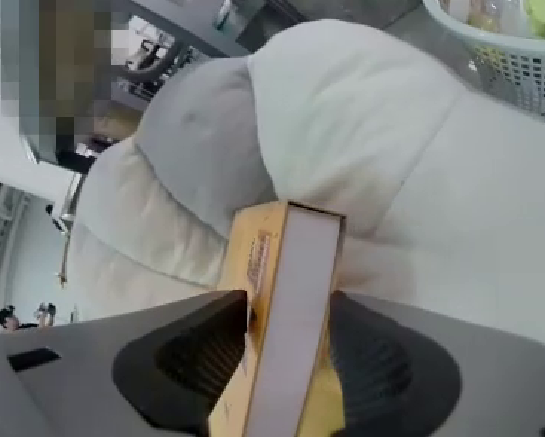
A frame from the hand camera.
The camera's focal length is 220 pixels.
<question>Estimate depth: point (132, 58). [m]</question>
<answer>1.916m</answer>
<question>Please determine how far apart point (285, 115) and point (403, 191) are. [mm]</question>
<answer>125mm</answer>
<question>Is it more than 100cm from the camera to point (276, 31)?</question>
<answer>no</answer>
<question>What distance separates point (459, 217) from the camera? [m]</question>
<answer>0.097m</answer>
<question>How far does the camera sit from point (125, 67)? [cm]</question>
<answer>45.4cm</answer>
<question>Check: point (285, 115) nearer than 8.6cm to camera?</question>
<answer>no</answer>
